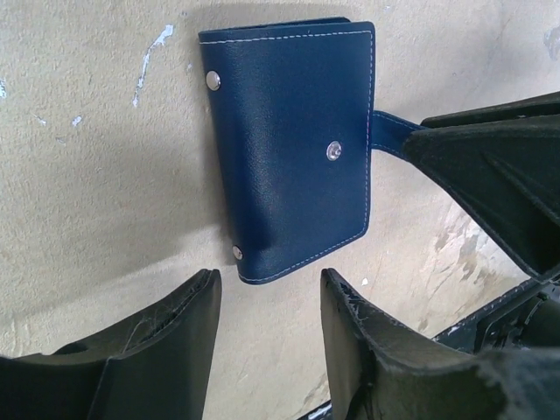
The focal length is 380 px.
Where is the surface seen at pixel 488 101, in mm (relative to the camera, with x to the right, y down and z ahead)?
(143, -74, 252)

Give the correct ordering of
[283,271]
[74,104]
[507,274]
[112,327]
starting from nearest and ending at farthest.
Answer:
1. [112,327]
2. [74,104]
3. [283,271]
4. [507,274]

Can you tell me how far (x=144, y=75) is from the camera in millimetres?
131

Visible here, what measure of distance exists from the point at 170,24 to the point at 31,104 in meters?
0.051

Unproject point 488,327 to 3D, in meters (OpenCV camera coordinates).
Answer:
(0.213, 0.120, 0.374)

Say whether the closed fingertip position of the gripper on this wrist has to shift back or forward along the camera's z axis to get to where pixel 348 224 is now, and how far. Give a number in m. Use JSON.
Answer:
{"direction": "forward", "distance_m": 0.042}

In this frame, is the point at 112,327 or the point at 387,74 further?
the point at 387,74

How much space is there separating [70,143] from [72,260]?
0.141 ft

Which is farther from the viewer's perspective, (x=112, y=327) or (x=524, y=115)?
(x=524, y=115)

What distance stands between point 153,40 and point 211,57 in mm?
20

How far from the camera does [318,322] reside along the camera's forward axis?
23.4 cm

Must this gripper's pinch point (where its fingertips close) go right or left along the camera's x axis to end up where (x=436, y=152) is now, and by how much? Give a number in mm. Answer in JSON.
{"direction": "right", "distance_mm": 72}

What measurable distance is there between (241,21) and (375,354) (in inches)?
5.01

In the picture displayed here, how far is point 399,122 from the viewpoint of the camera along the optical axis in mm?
173

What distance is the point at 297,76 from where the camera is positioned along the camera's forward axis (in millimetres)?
145

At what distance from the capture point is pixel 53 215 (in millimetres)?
130

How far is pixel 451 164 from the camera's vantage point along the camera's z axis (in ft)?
0.518

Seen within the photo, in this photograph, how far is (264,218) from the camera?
0.523 ft

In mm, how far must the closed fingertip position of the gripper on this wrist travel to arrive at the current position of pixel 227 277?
40

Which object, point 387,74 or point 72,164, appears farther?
point 387,74

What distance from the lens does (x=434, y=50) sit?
0.672ft

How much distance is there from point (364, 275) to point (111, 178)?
0.545ft

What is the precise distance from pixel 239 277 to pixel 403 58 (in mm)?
140

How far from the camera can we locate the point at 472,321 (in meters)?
0.367

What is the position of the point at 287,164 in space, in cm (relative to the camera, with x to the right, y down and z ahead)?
(0.3, -1.9, 15.6)

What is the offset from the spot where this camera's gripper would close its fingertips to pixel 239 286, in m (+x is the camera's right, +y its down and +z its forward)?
(-0.016, 0.012, 0.040)

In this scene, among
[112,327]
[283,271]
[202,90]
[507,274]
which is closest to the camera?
[112,327]
